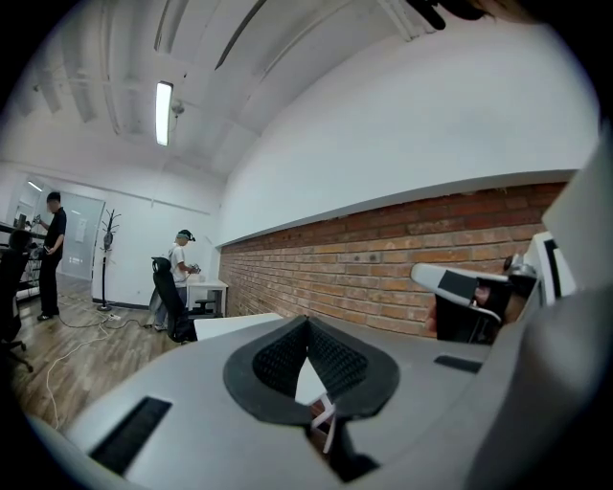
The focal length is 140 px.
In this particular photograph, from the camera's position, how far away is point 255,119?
168.4 centimetres

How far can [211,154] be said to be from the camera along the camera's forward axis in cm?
231.5

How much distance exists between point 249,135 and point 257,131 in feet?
0.549

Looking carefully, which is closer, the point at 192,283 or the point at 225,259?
the point at 192,283

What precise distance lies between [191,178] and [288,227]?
308.6cm

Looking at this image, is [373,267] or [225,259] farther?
[225,259]

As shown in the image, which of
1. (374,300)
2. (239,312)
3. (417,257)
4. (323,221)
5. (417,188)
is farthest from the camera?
(239,312)

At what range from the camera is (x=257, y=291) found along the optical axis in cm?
140.6

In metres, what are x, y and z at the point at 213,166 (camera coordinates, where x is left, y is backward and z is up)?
(2.082, -2.659, 1.759)

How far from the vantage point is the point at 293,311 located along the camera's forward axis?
0.970m

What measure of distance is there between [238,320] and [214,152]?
3044 millimetres

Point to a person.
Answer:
(178, 266)

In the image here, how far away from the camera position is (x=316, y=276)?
0.880m

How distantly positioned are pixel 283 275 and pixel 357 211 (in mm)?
748

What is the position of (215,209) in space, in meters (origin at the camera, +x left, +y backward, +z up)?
(2.072, -2.907, 0.810)

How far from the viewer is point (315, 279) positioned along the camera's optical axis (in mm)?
881

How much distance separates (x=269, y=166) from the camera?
1.373m

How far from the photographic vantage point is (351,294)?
27.28 inches
